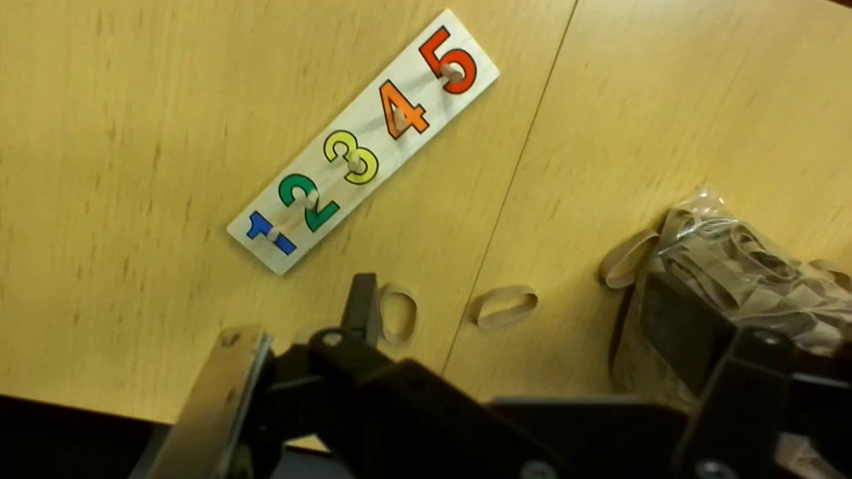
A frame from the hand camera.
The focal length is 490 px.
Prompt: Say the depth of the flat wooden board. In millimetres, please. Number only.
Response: 334

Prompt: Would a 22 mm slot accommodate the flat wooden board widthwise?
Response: no

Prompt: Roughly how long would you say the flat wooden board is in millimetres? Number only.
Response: 214

